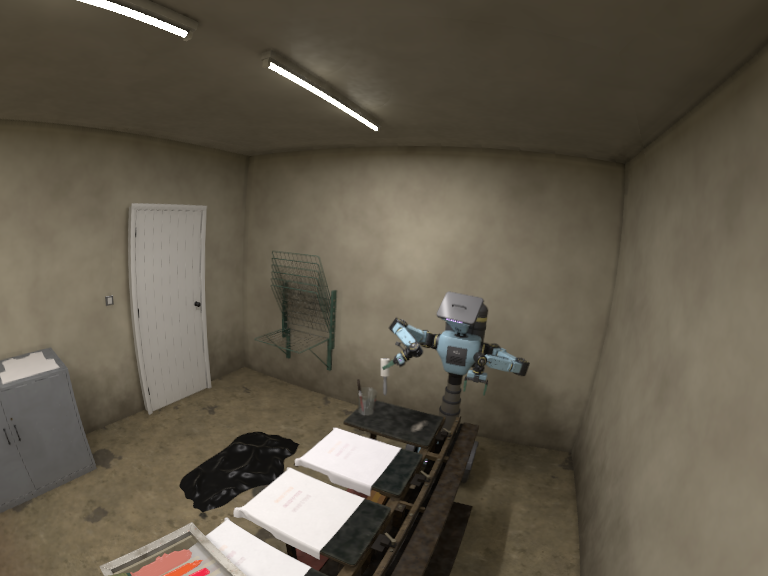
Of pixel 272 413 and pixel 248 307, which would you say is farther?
pixel 248 307

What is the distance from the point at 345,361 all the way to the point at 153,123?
2951 mm

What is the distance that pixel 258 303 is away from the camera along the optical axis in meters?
4.008

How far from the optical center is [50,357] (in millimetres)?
1730

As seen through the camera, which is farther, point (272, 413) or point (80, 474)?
point (272, 413)

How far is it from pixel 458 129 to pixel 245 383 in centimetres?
352.0

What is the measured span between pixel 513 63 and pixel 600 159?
67.89 inches

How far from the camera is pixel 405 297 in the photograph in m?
3.256

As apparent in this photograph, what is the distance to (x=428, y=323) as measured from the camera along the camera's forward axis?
3.200 m

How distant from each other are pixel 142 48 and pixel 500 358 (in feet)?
8.068

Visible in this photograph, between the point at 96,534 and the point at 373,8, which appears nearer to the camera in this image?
the point at 373,8

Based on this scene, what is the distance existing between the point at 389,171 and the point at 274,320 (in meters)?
2.149

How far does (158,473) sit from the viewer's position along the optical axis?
6.698 feet

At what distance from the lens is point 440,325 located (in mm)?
3156

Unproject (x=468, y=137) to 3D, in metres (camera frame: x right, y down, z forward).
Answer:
(0.670, -1.194, 2.523)

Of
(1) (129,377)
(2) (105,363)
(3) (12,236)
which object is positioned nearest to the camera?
(3) (12,236)

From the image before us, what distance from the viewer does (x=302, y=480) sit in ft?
4.567

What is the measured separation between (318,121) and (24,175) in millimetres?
2413

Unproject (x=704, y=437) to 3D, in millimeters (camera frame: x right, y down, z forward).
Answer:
(1178, 549, 800)

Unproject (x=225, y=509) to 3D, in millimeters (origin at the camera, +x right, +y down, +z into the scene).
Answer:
(-1096, 1531, 1886)

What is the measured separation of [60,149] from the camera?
173.1 cm

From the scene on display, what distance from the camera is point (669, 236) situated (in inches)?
56.55

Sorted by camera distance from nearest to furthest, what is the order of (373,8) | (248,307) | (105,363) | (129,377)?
(373,8) → (105,363) → (129,377) → (248,307)
